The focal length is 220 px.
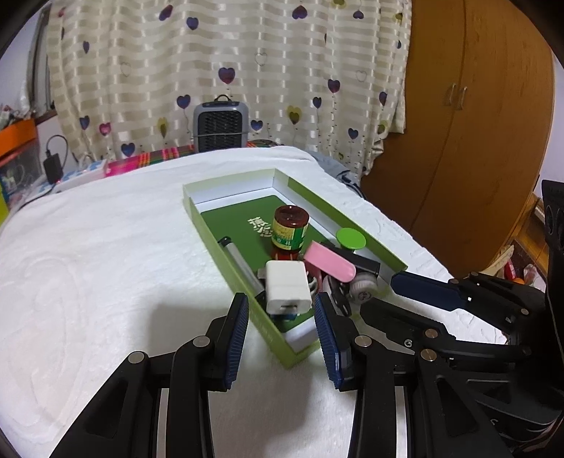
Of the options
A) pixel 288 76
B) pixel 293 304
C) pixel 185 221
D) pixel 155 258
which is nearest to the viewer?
pixel 293 304

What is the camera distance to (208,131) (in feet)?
1.348

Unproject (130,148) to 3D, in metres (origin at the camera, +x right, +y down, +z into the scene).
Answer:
(-0.465, -0.256, 0.537)

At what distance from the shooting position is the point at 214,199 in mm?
300

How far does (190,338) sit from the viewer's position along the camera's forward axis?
151mm

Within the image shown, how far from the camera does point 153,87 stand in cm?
49.3

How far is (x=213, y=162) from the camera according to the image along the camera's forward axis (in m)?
0.408

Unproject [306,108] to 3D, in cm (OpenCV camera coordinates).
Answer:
(9.2, -45.1, 73.9)

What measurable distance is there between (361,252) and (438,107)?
32.68 inches

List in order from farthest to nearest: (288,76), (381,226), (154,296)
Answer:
(288,76)
(381,226)
(154,296)

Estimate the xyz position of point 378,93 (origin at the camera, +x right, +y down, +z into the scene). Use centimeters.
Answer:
(40.1, -57.0, 73.6)

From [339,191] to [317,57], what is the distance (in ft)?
1.940

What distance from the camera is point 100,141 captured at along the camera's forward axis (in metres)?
0.507

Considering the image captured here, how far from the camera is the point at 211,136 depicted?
41.9cm

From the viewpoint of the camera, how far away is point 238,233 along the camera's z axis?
0.831 ft

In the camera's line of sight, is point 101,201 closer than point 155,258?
No

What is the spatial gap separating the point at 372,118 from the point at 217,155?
724 mm

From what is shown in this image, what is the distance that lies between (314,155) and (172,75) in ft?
1.740

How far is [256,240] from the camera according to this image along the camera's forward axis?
247 mm

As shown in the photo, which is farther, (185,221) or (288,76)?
(288,76)

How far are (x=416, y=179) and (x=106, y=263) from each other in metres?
1.035

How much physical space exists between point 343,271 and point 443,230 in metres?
0.839

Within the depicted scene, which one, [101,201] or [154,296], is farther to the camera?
[101,201]
